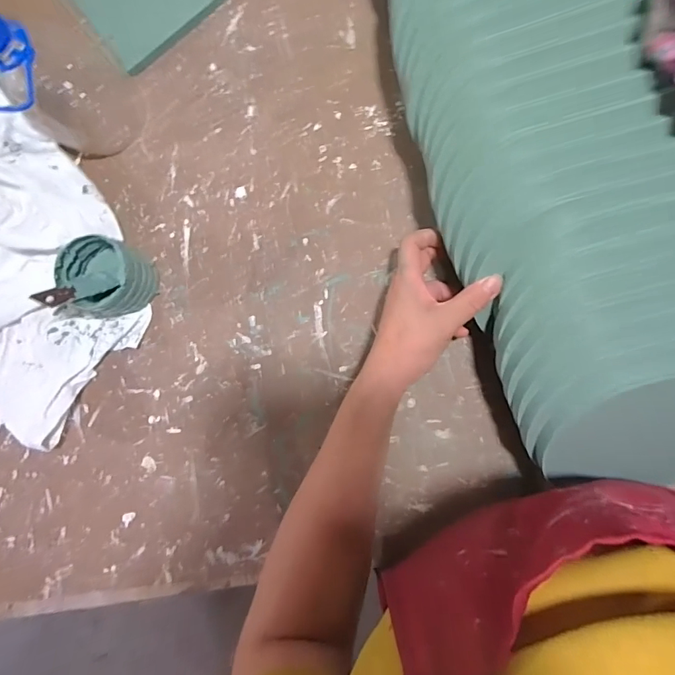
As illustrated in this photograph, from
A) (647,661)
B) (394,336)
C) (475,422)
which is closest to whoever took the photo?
(647,661)

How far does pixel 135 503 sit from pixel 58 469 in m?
0.09

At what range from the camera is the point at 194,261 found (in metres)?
0.43

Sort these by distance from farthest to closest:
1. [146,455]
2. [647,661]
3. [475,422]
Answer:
1. [146,455]
2. [475,422]
3. [647,661]

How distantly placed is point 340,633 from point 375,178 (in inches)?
14.40

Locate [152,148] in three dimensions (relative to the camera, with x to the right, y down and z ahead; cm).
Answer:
(-18.9, -19.6, 42.8)

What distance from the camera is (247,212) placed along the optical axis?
0.42 metres

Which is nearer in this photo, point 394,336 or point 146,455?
point 394,336

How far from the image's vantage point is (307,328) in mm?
415

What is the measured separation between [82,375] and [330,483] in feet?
0.89

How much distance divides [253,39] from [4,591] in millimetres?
608

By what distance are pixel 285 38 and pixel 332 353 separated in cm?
32.0

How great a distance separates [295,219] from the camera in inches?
16.19

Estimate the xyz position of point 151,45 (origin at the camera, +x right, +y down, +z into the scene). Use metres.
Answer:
(-0.193, -0.304, 0.421)

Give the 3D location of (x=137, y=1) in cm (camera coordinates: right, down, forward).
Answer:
(-20.8, -35.1, 41.9)

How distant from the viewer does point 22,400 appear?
0.43 meters

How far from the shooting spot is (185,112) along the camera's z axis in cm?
42.0

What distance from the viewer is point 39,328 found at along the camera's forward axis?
16.52 inches

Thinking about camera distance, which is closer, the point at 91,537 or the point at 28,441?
the point at 28,441

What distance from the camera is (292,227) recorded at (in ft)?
1.35

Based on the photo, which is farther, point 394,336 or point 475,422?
point 475,422

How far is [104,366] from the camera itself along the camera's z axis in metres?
0.44

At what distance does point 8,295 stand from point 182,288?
175 mm
